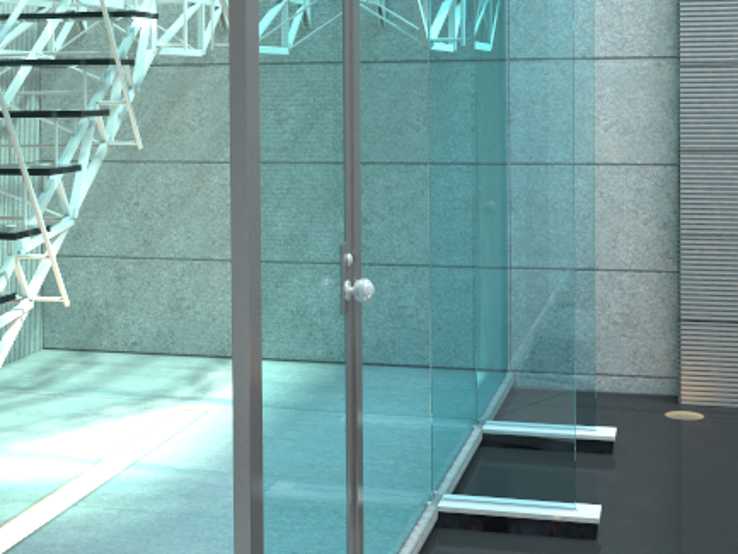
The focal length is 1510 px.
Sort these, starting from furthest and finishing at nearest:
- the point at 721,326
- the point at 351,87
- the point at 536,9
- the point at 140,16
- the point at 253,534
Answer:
1. the point at 721,326
2. the point at 140,16
3. the point at 536,9
4. the point at 351,87
5. the point at 253,534

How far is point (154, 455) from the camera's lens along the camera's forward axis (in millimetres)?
4641

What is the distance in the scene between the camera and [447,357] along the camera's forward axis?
4166mm

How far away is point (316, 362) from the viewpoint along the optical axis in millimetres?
2871

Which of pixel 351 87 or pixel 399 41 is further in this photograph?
pixel 399 41

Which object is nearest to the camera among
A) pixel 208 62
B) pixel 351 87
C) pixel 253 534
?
pixel 253 534

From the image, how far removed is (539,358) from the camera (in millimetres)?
4119

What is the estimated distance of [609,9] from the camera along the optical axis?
581 cm

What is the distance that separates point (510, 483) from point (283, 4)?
1960 mm

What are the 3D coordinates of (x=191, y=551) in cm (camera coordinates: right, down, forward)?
(-43, 66, 372)

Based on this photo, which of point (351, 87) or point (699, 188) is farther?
point (699, 188)

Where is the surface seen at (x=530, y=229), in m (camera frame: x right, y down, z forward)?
(0.42, -0.13, 4.08)

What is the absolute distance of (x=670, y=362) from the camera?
5.94m

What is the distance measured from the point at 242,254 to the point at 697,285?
363cm

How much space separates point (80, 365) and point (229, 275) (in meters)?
0.71

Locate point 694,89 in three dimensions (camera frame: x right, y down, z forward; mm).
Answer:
(1173, -685, 5611)

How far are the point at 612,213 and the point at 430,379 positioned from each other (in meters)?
1.96

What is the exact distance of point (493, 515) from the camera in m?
4.14

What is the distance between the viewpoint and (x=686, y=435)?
17.4 ft

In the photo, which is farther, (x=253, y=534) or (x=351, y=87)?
(x=351, y=87)

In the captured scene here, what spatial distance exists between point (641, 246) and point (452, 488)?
6.55 ft

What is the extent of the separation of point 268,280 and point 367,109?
86cm

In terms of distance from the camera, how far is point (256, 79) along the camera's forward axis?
2.38 metres
